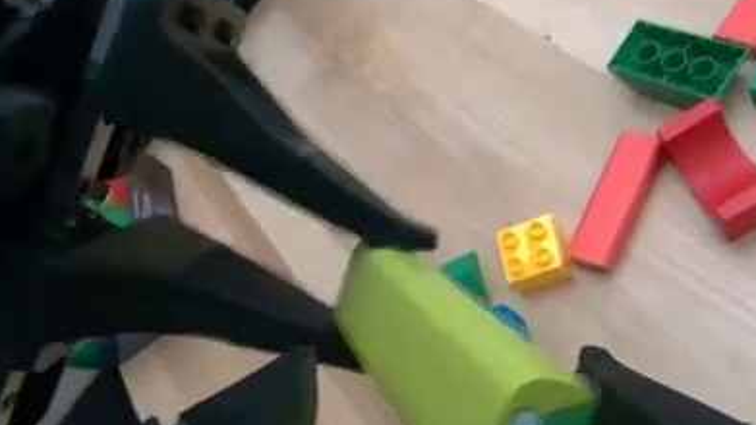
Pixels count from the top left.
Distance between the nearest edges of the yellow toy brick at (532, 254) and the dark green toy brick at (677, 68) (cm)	8.2 cm
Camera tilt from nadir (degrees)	42 deg
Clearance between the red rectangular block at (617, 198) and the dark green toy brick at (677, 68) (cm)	1.9 cm
